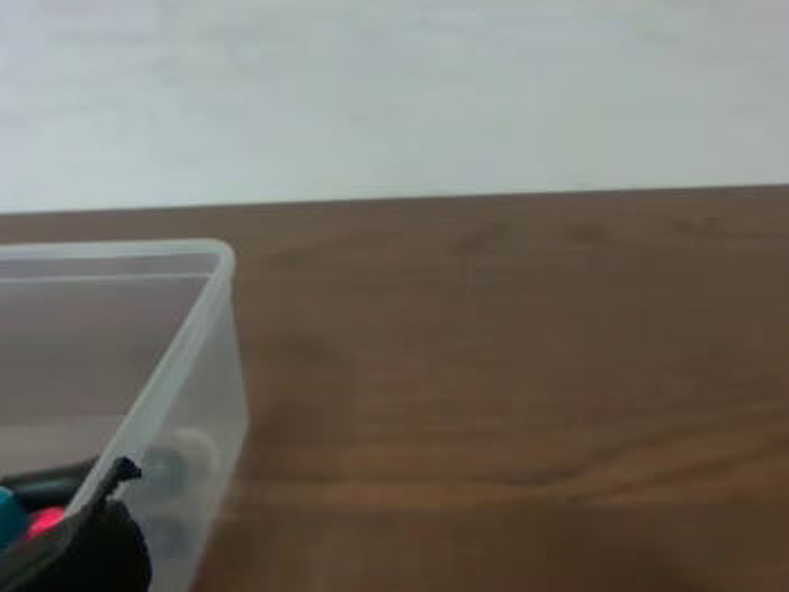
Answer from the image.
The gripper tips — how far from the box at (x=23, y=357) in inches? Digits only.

13.8

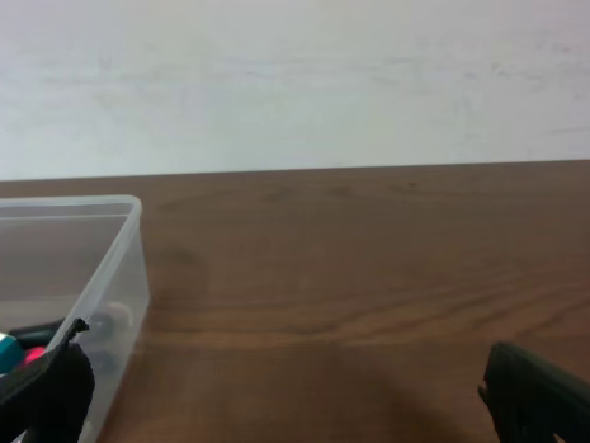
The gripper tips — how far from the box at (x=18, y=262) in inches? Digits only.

13.9

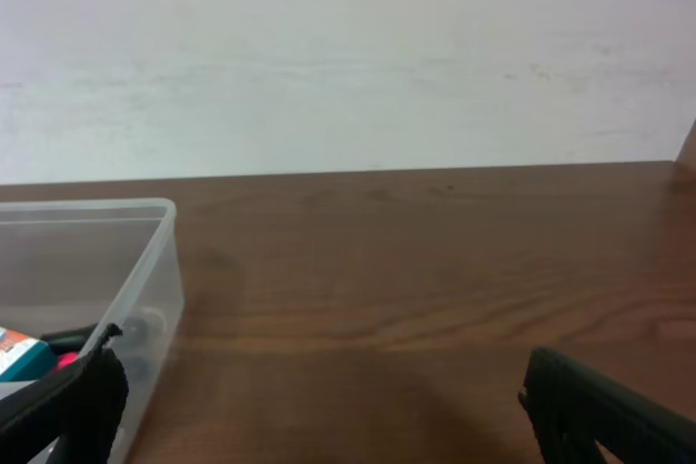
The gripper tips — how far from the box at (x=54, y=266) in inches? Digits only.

13.8

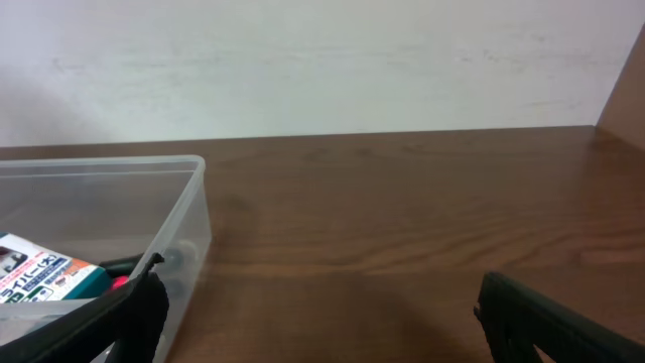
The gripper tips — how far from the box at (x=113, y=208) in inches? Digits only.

13.7

